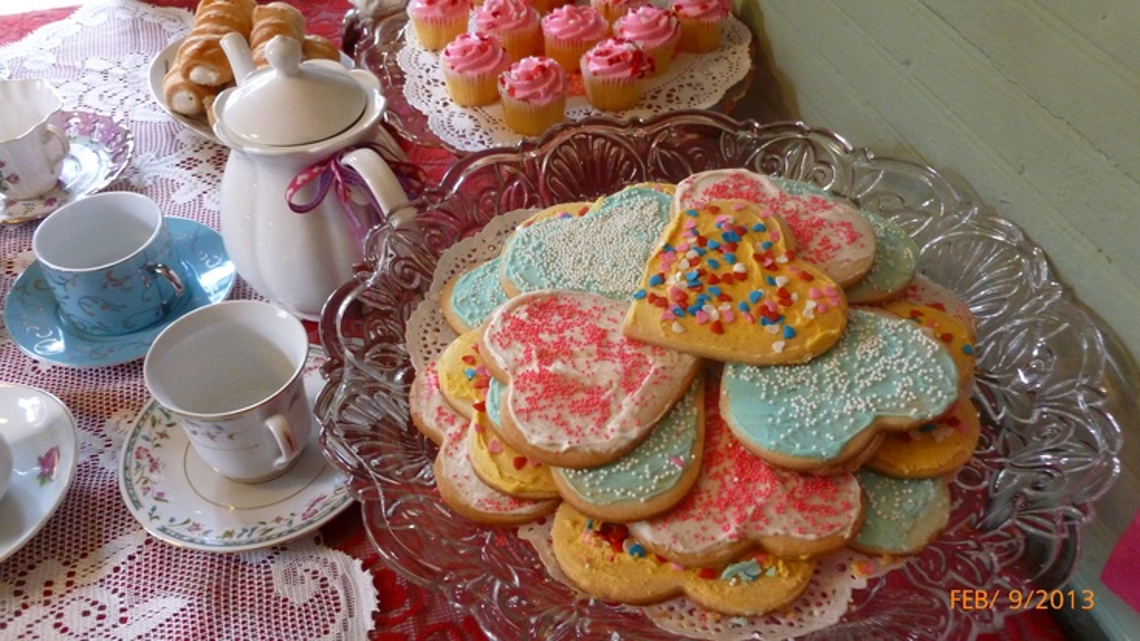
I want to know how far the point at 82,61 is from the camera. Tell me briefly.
Around 39.7in.
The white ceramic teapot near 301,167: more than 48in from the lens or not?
no
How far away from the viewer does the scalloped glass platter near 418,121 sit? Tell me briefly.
It's 34.4in away.
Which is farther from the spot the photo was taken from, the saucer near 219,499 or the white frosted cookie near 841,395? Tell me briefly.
The saucer is the farther one.
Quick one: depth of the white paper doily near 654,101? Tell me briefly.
Looks like 35.4in.
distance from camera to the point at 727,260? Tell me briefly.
I'd say 23.7in.
